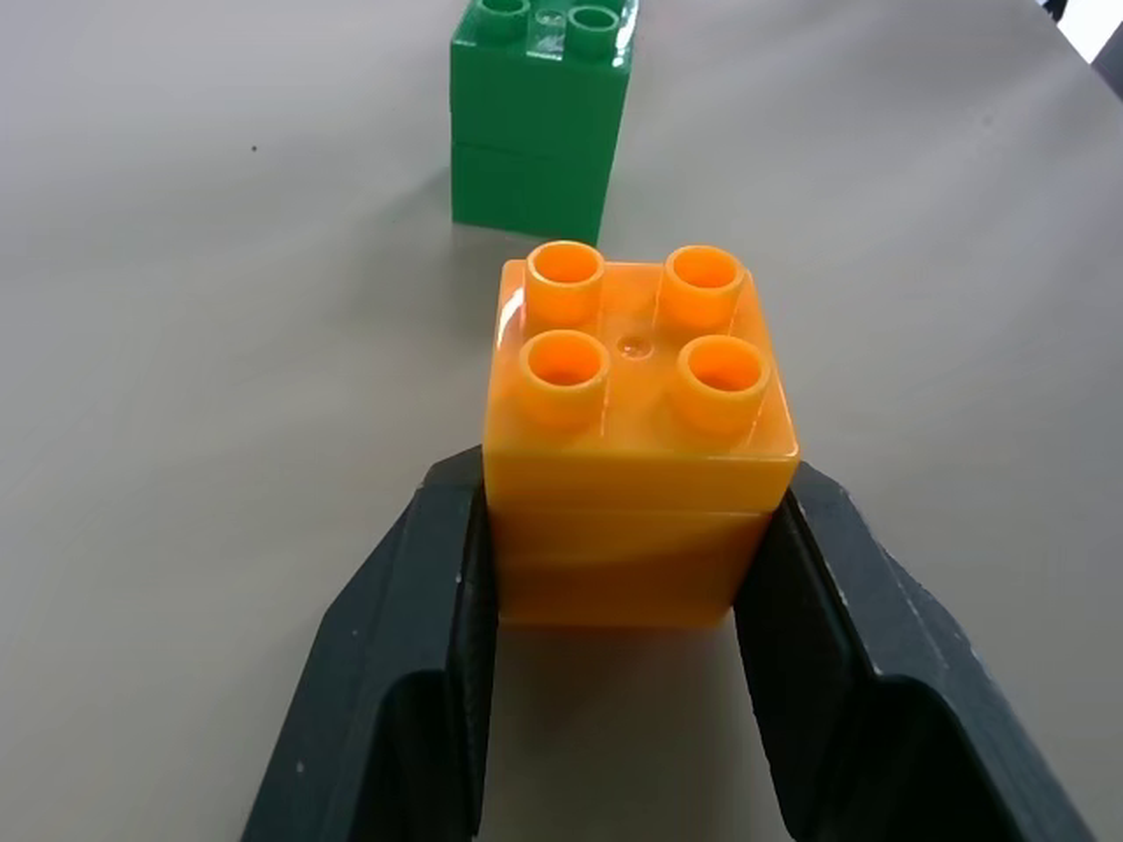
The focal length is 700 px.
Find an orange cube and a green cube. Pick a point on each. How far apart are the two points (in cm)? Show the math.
Orange cube: pixel (629, 437), depth ≈ 7.1 cm
Green cube: pixel (536, 125), depth ≈ 13.0 cm
Offset in the image plane ≈ 5.9 cm
Depth offset = 13.0 - 7.1 = 5.9 cm
Total distance = sqrt(offset in the image plane^2 + depth offset^2) = sqrt(5.9^2 + 5.9^2) = 8.3 cm
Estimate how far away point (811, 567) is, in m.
0.07
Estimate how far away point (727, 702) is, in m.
0.08
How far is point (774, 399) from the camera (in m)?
0.08
